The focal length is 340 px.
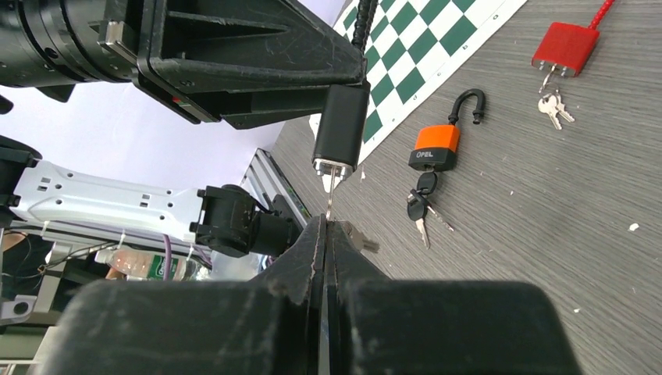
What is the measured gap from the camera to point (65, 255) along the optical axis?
2.250 feet

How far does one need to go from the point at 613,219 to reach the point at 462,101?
0.561ft

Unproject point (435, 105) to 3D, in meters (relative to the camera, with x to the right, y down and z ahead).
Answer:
(0.112, -0.092, 0.371)

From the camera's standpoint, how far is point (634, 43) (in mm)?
234

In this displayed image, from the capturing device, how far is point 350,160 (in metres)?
0.130

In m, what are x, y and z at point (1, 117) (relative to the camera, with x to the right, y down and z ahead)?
(-0.552, -0.118, 0.559)

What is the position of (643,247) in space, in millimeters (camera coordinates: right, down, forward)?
(185, 35, 199)

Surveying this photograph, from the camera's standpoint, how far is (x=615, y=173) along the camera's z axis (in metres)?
0.221

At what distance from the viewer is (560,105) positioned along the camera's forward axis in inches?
10.26

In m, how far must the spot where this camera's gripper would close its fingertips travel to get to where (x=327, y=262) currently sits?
0.055

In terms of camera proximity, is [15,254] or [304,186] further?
[15,254]

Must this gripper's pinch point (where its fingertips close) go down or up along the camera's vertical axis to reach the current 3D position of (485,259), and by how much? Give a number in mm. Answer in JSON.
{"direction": "down", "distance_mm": 41}

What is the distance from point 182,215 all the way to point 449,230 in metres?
0.318

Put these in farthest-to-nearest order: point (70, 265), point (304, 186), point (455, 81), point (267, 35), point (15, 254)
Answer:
point (70, 265), point (15, 254), point (304, 186), point (455, 81), point (267, 35)

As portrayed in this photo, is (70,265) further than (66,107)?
Yes

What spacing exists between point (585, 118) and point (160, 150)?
70.1 centimetres

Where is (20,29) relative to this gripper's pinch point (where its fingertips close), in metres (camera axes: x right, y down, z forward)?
(-0.143, -0.091, 0.008)

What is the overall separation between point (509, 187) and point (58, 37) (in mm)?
307

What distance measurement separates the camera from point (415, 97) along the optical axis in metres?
0.398

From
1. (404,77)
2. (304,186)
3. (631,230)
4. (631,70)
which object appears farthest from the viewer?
(304,186)

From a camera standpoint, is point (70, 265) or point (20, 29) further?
point (70, 265)

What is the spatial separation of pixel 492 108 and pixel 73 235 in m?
0.777

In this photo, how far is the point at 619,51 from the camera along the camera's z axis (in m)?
0.240

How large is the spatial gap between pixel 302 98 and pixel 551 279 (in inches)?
8.23

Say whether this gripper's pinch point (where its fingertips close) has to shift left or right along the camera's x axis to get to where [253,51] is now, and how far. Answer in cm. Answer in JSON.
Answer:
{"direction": "left", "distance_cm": 3.0}

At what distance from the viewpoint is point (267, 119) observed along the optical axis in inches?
7.09

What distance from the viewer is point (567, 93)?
260 millimetres
